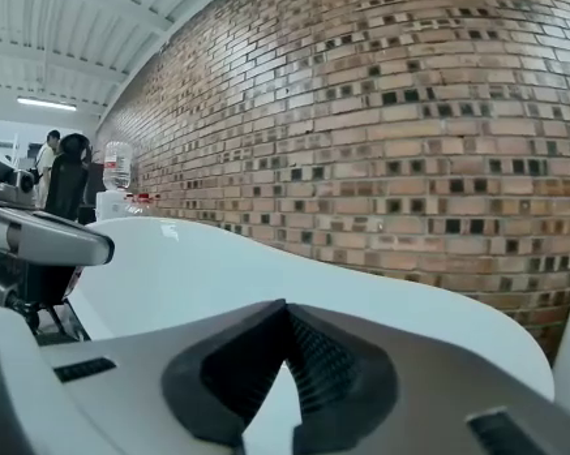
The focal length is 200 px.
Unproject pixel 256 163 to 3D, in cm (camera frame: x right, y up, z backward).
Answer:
(-12.5, 27.6, -81.5)

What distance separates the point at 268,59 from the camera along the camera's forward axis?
723 millimetres

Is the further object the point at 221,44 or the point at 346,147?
the point at 221,44

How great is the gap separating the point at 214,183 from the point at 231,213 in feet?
0.660

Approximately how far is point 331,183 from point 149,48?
2.894 m

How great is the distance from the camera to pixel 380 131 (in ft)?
1.795

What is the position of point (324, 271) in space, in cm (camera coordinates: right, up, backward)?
(13.0, -14.9, -64.6)

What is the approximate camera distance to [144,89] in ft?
5.034

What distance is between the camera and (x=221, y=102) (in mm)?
903

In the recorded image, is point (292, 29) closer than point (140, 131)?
Yes

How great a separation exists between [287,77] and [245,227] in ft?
2.255

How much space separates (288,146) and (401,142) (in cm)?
40.8

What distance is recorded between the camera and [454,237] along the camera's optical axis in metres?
0.476

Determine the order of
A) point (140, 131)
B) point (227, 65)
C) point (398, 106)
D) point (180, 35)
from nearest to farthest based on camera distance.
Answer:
point (398, 106) < point (227, 65) < point (180, 35) < point (140, 131)

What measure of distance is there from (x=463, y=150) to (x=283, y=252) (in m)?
0.700

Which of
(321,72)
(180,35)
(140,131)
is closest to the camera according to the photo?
(321,72)

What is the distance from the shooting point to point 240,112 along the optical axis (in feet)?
2.741

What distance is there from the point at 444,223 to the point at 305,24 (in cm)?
98.0

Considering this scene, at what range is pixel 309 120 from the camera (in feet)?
2.183

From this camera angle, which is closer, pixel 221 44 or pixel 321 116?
pixel 321 116

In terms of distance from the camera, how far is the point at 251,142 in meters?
0.819

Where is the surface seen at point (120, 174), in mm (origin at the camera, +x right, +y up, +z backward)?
(-1449, 433, -1382)

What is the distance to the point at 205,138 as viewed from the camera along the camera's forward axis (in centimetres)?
98.5
